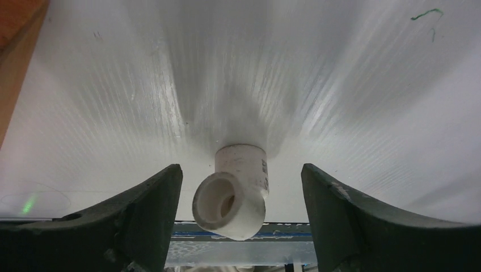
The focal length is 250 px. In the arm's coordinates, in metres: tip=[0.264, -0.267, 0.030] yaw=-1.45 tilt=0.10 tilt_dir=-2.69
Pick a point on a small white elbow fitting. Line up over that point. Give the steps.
Small white elbow fitting: at (231, 195)
Spot straight below the gripper: (241, 167)
Error right in the picture ≈ -0.006 m
Error up in the picture ≈ 0.001 m
Picture right, in the arm's axes = (cos(yaw), sin(yaw)) = (cos(-1.45), sin(-1.45)) = (0.121, -0.993)
Picture up, in the arm's axes = (-sin(yaw), cos(yaw)) = (0.993, 0.121)
Move = error right · picture right + error up · picture up = -0.006 · (0.121, -0.993) + 0.001 · (0.993, 0.121) = (0.000, 0.006) m
Goal = tip + move = (0.264, -0.267) + (0.000, 0.006) = (0.264, -0.261) m
Distance to move = √(0.000² + 0.006²) = 0.006 m
Lined up already (within 0.02 m)? 0.006 < 0.02, so yes
